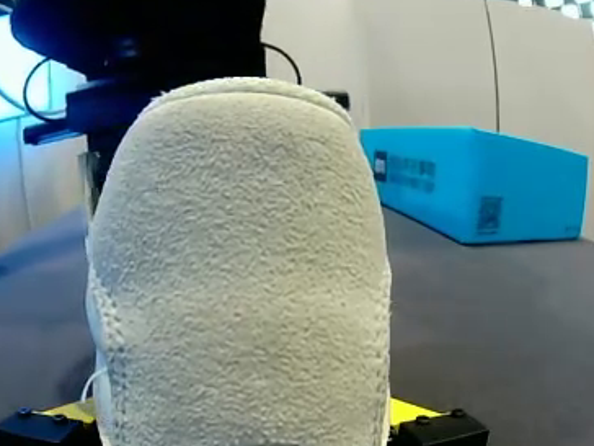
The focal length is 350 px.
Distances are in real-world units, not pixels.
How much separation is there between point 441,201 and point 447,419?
39.8 cm

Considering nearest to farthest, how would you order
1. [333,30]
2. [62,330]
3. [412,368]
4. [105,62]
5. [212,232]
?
1. [212,232]
2. [105,62]
3. [412,368]
4. [62,330]
5. [333,30]

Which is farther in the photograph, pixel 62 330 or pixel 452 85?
pixel 452 85

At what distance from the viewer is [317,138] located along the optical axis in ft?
0.227

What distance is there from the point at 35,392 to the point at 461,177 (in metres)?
0.457

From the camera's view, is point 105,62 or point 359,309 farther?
point 105,62

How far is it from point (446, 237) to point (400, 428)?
0.383 meters

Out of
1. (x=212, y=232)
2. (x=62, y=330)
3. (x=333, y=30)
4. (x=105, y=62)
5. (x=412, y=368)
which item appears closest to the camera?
(x=212, y=232)

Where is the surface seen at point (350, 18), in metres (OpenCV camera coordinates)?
(0.331, -1.135, 1.657)

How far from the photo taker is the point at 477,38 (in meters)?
1.610

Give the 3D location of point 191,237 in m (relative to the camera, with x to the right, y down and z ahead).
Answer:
(-0.019, 0.002, 0.059)

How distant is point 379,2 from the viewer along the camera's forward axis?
1641 mm

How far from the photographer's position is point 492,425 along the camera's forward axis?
0.122 metres

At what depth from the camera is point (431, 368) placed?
0.553ft

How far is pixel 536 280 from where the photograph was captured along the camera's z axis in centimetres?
28.8

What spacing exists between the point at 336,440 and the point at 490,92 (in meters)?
2.150

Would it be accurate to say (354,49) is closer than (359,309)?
No

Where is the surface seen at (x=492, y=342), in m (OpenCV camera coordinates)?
(0.131, 0.072, 0.190)

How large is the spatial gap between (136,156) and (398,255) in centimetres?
32.7

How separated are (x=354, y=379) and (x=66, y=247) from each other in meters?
0.451

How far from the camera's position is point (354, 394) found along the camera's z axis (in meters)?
0.059

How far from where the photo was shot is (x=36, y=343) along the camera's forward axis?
0.556 feet

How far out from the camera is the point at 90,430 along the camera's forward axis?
65 millimetres
